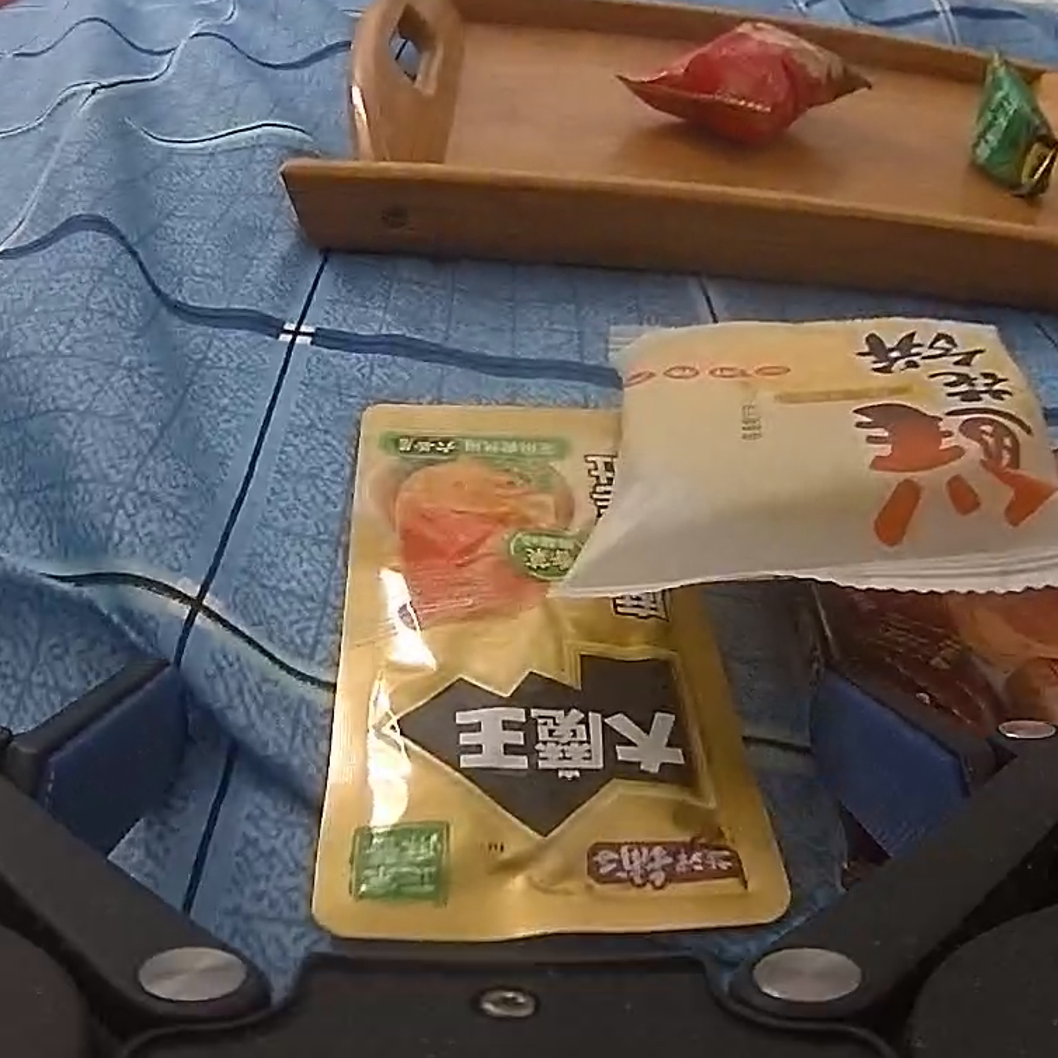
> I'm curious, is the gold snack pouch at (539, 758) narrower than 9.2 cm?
yep
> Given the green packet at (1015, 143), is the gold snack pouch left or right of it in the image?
left
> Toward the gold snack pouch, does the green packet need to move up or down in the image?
down
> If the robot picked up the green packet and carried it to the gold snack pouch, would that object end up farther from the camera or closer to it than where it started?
closer
